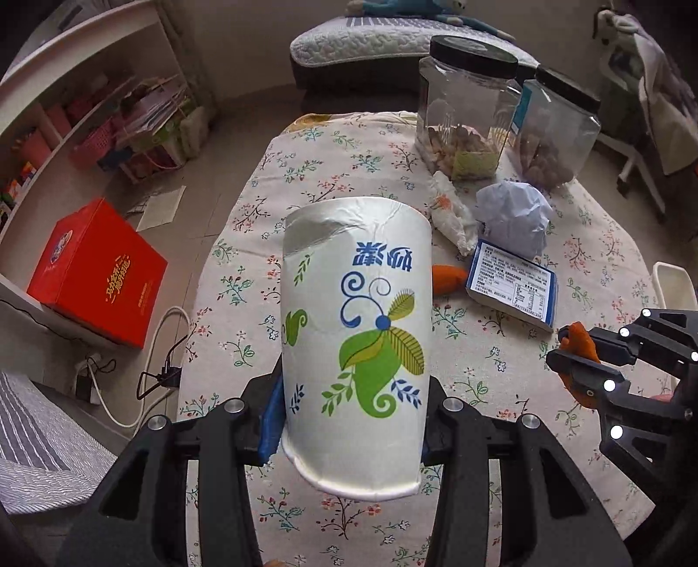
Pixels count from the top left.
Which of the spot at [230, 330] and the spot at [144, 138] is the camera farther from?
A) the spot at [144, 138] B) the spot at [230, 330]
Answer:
A)
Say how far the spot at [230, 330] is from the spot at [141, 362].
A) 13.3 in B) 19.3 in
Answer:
B)
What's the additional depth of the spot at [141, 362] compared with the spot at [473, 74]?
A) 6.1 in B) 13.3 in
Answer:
B)
